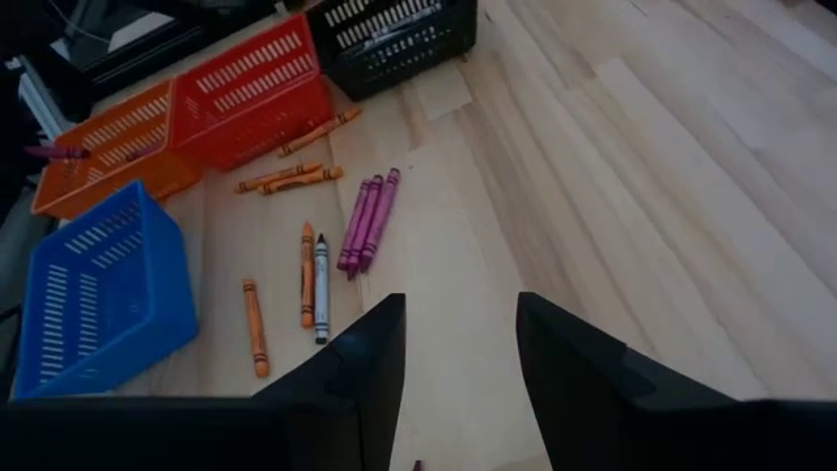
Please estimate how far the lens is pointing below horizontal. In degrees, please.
Approx. 55°
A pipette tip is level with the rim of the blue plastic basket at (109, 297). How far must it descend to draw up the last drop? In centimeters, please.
Approx. 5.4 centimeters
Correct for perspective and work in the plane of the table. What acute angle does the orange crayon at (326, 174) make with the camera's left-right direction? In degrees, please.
Approx. 2°
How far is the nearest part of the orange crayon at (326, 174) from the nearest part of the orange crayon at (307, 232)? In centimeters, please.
Approx. 4.5 centimeters
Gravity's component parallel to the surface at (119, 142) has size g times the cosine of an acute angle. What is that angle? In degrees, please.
Approx. 15°
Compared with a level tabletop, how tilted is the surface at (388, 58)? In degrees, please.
Approx. 83°
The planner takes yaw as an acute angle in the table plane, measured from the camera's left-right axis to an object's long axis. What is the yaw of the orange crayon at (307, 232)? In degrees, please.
Approx. 81°
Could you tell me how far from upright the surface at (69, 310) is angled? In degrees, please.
Approx. 10°
